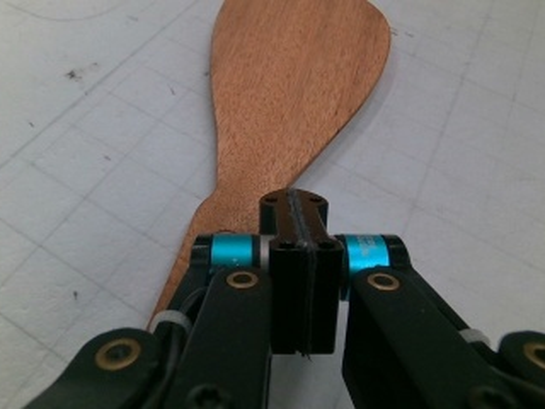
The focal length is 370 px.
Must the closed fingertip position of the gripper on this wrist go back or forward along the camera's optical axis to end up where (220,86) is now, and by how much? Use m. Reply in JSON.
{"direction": "forward", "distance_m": 0.028}

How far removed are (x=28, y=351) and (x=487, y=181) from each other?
16.1cm

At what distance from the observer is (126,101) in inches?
5.42

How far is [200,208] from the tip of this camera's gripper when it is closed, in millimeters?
27

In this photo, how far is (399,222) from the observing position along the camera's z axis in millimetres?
129

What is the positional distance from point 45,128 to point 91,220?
42 mm

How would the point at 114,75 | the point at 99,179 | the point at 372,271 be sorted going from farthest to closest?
the point at 114,75 → the point at 99,179 → the point at 372,271

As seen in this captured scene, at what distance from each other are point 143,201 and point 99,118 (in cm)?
4.0

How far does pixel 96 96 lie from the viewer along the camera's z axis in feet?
0.448

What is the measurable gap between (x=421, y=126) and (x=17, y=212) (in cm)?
15.0

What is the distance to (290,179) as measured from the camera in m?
0.118

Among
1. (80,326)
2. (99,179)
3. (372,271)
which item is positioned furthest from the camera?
(99,179)

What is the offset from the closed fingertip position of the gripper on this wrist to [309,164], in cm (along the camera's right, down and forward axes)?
(0.9, -2.1, 1.5)

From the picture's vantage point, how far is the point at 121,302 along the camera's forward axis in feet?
0.336

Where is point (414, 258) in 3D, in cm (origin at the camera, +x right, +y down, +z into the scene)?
(4.6, 1.8, 12.3)

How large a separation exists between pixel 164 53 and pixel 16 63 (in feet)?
0.188

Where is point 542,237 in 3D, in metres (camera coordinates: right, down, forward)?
(0.096, 0.012, 0.135)

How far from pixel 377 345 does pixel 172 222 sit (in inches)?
3.04

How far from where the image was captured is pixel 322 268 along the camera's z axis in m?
0.071

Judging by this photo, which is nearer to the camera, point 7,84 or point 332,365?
point 332,365

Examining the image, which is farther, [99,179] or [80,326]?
[99,179]

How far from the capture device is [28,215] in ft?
0.362

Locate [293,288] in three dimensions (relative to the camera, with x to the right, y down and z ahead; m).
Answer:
(0.004, 0.016, 0.072)

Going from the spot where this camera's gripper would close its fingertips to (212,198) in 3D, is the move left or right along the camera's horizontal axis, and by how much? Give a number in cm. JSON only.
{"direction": "left", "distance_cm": 2.3}

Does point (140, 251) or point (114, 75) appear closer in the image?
point (140, 251)

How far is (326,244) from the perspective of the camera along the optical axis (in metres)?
0.073

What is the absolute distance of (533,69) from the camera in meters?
0.184
